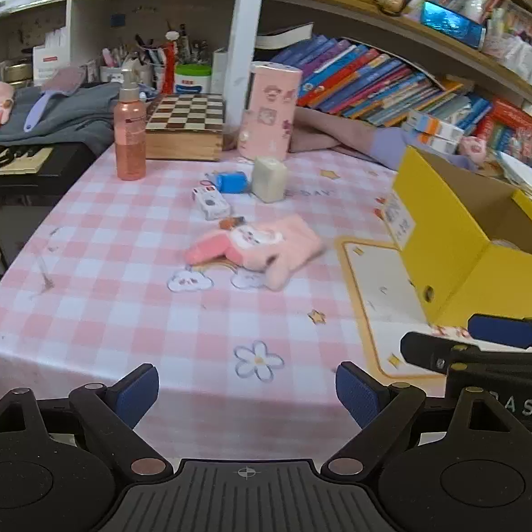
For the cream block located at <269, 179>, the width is 5.0 cm.
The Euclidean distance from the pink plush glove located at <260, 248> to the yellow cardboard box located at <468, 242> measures 21.1 cm.
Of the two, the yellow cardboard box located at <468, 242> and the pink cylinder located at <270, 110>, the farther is the pink cylinder.
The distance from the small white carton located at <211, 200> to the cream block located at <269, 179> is 8.1 cm.
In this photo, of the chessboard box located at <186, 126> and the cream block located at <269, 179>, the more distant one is the chessboard box.
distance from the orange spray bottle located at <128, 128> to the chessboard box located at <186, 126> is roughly 13.4 cm
